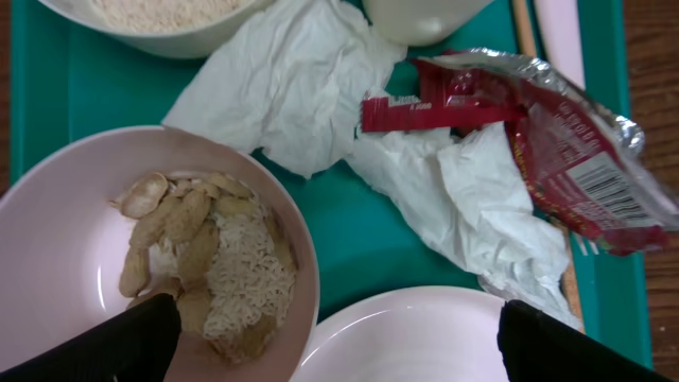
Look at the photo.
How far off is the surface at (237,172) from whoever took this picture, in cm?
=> approx. 14.9 cm
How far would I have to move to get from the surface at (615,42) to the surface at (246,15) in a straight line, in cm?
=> approx. 19.1 cm
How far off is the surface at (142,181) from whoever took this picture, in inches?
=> approx. 6.1 in
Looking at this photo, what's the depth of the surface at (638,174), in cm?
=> approx. 12.3 cm
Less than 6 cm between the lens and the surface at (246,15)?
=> no
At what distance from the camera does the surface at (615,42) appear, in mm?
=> approx. 183 mm
